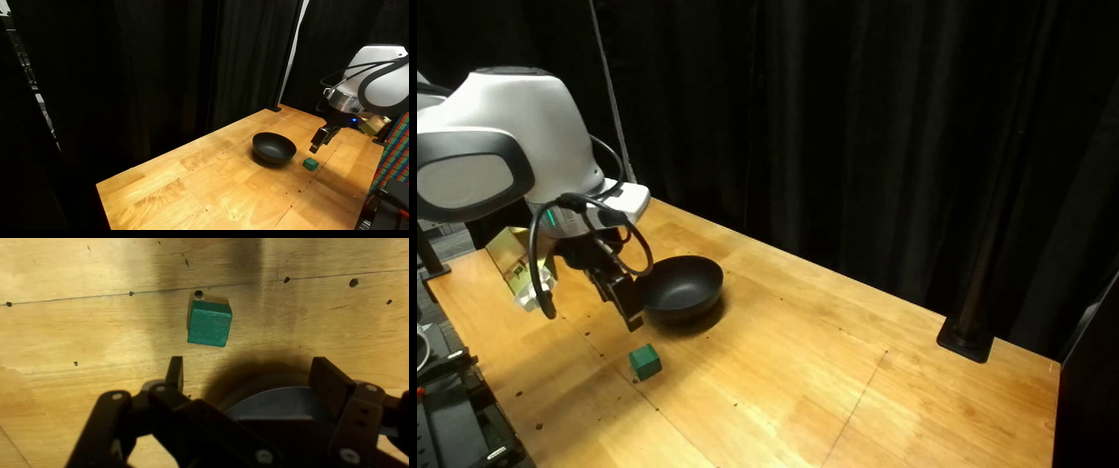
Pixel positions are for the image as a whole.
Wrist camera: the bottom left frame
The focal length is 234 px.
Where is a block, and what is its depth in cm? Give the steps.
Pixel: (210, 325)
Opposite edges: (187, 320), (230, 326)
Size in the image = sqrt((230 - 187)^2 + (326 - 320)^2) = 43 px
Actual size ≈ 3.9 cm
Distance = focal length * actual size / size in the image = 234 * 3.9 / 43 = 21.2 cm
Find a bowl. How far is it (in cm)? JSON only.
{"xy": [274, 402], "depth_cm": 27.8}
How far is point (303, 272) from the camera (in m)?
0.226
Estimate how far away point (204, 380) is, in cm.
28.5
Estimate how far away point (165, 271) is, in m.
0.225
